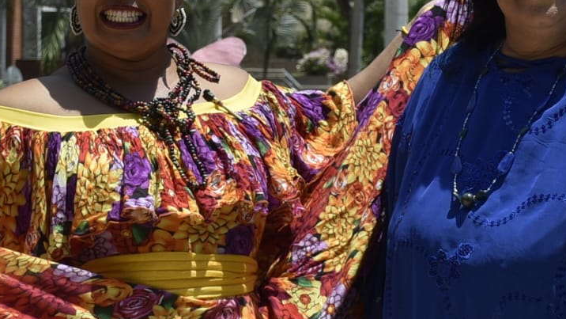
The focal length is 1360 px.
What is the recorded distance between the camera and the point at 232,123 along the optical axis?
10.2ft

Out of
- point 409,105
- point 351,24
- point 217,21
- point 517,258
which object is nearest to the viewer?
point 517,258

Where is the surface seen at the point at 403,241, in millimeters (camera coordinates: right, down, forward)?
(245, 167, 2763)

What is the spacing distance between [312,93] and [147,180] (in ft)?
2.19

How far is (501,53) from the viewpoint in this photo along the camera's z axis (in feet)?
9.39

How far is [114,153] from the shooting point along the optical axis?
2.96m

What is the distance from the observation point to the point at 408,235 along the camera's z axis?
2.75 meters

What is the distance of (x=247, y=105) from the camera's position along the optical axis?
3201 millimetres

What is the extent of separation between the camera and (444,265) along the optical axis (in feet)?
8.72

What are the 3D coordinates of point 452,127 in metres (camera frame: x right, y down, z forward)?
(0.35, -0.07, 2.83)

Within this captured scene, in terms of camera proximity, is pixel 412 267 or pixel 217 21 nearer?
pixel 412 267

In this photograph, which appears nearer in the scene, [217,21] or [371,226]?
[371,226]

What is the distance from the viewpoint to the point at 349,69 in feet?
111

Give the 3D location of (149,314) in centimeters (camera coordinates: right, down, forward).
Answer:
(-29, 33, 292)

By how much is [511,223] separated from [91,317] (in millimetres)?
921

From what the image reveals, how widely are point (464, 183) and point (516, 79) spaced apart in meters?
0.25

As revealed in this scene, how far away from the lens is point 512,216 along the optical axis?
2595 millimetres

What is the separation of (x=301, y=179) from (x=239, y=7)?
24.4 m

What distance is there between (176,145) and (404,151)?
502 mm

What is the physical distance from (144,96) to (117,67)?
90 mm

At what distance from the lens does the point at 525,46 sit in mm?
2775

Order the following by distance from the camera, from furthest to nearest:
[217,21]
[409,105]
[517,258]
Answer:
[217,21], [409,105], [517,258]

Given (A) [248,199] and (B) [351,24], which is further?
(B) [351,24]
